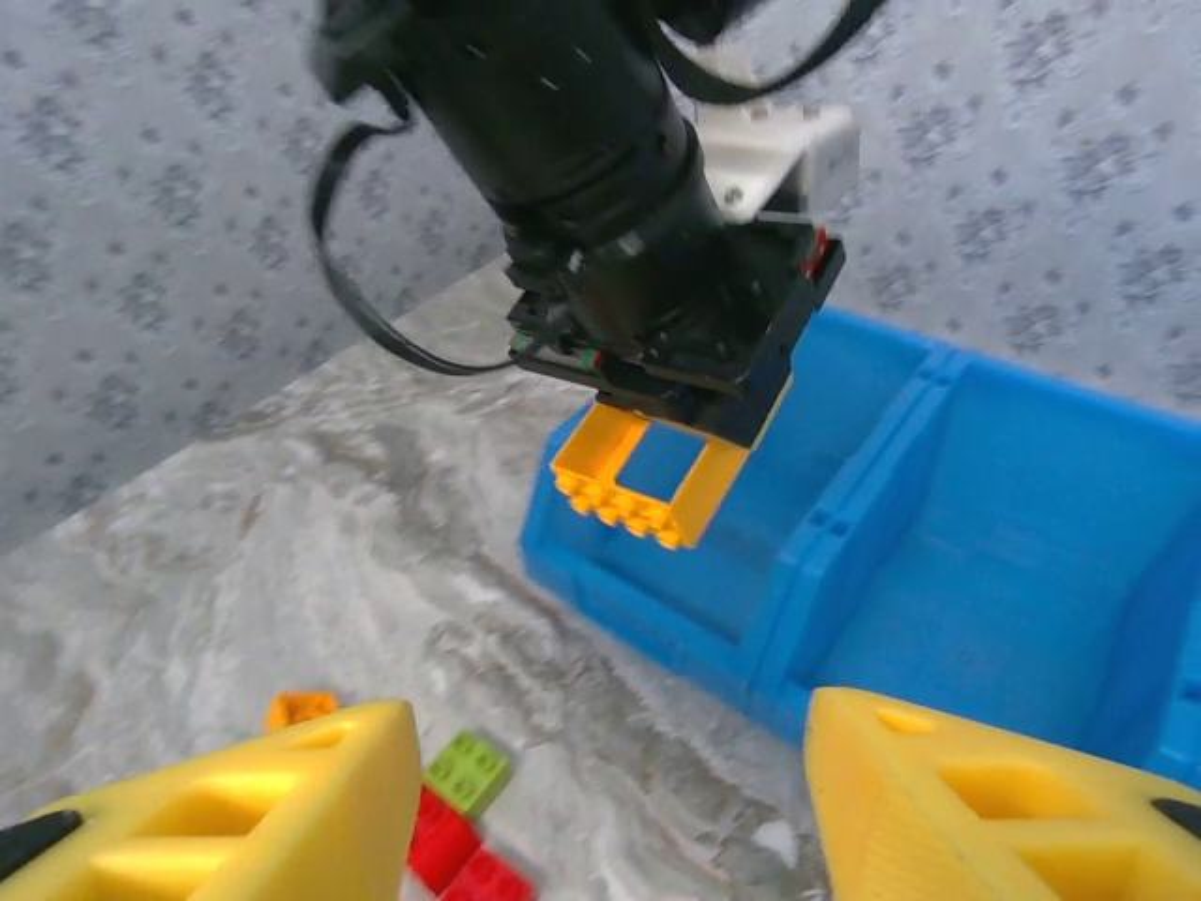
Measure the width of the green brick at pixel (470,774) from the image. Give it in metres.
It's about 0.036 metres across.
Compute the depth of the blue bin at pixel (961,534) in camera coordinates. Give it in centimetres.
47.0 centimetres or so.
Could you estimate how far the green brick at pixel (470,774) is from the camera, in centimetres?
It's roughly 36.1 centimetres from the lens.
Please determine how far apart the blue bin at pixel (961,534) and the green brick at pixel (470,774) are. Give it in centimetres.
Close to 33.4 centimetres.
